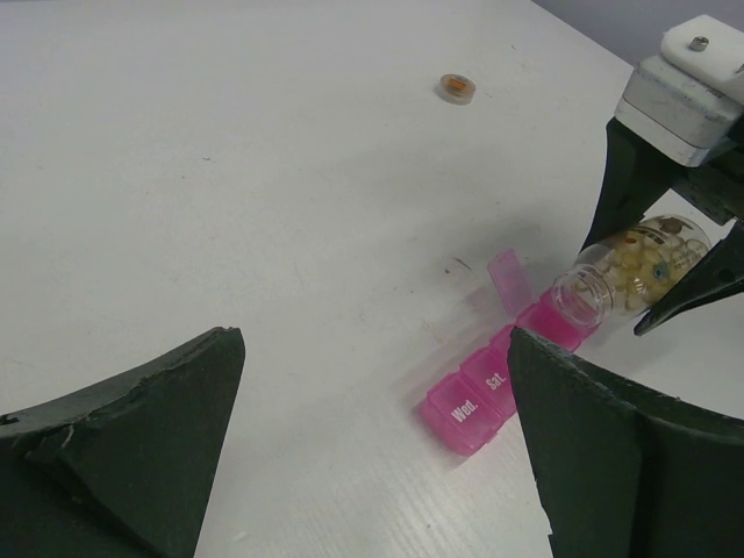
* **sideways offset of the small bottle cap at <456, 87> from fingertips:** right by 3.3 inches
